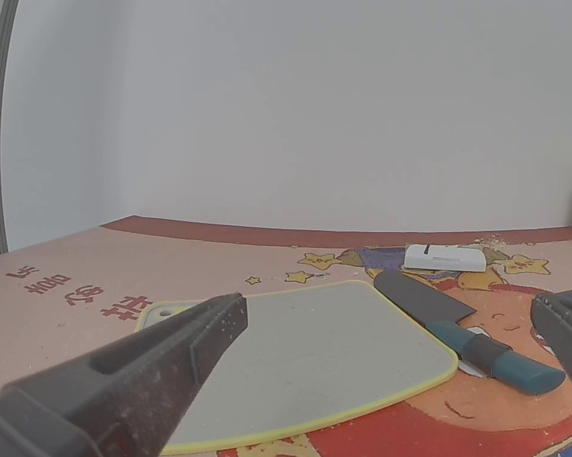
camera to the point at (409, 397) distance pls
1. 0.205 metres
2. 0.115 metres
1.
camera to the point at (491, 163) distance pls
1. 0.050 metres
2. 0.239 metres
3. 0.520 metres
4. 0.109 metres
3.
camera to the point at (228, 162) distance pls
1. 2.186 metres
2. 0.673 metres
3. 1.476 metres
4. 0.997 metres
2.
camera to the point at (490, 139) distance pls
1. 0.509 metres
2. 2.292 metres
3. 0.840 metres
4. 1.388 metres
1.
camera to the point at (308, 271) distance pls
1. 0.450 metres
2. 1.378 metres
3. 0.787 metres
1.
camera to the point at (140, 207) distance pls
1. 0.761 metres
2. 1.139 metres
1.
